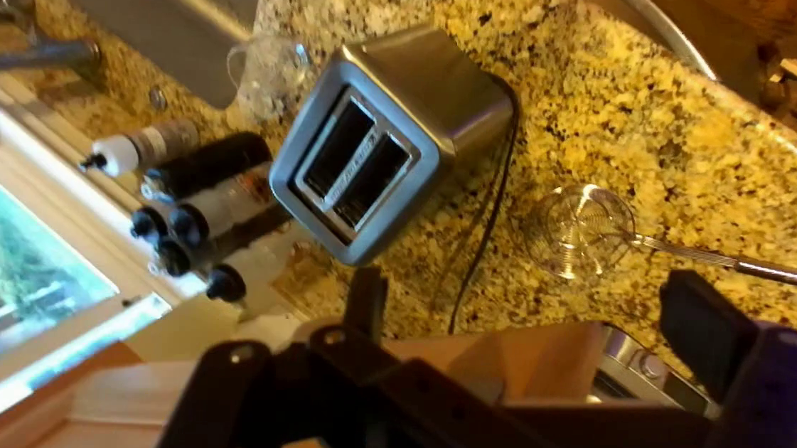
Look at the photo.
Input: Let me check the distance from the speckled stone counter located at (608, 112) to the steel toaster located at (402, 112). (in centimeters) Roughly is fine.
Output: 27 cm.
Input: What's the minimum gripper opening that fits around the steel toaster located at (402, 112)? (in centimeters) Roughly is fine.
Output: 18 cm.
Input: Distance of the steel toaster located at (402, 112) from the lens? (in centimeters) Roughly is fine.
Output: 56 cm.
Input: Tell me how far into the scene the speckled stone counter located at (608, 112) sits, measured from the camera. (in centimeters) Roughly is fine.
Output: 64 cm.
